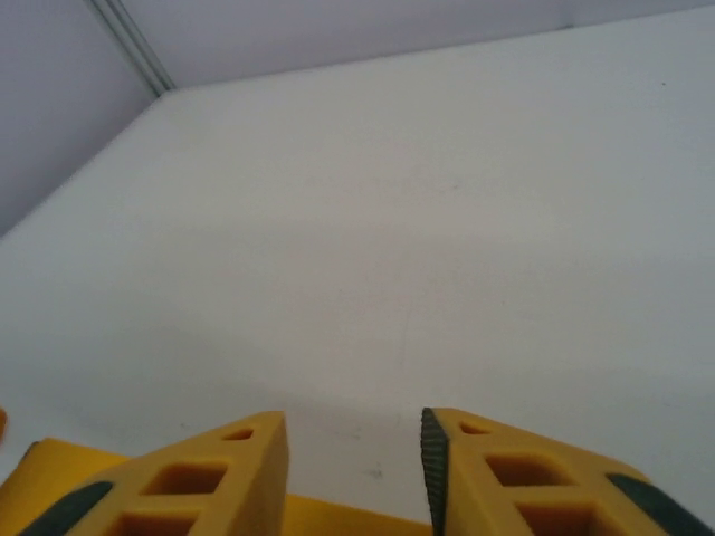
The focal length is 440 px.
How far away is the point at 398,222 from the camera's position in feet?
1.016

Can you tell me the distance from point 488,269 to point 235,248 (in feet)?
0.658

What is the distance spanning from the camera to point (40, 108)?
22.94 inches

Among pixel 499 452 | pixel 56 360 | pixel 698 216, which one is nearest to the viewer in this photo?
pixel 499 452

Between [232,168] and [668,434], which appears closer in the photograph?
[668,434]

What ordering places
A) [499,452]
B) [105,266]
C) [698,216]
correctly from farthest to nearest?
[105,266] > [698,216] > [499,452]

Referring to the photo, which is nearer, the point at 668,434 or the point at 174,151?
the point at 668,434

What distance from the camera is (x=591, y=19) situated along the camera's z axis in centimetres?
43.5

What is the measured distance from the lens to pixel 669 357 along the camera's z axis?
192 mm

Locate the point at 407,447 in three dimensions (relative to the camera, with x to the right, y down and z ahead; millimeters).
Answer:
(22, 83, 202)

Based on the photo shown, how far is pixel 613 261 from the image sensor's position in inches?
9.19

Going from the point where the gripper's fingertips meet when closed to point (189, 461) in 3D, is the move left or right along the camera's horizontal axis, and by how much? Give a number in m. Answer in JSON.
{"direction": "left", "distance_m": 0.029}

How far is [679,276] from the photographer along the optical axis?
0.216m

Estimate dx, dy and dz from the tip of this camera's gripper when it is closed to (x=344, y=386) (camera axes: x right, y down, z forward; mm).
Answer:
(-9, 28, 140)

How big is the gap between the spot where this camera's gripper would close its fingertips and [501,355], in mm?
143

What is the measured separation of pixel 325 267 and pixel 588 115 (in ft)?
0.745

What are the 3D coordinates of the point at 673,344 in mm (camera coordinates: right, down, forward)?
(141, 35, 195)

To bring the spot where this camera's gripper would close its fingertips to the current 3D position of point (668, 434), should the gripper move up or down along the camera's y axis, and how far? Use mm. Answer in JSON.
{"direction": "down", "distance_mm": 31}

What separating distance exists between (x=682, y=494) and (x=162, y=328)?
305 millimetres

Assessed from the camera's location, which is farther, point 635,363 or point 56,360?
point 56,360

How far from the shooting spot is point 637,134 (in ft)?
0.964

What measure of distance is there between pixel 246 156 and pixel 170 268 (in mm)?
155

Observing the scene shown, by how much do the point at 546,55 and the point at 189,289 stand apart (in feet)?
1.252

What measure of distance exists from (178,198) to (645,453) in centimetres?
42.7

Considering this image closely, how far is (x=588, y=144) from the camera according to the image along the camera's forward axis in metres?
0.303

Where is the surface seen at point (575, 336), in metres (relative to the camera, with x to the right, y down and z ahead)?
(0.106, 0.034, 0.212)

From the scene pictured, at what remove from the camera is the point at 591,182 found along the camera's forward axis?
27.7 cm
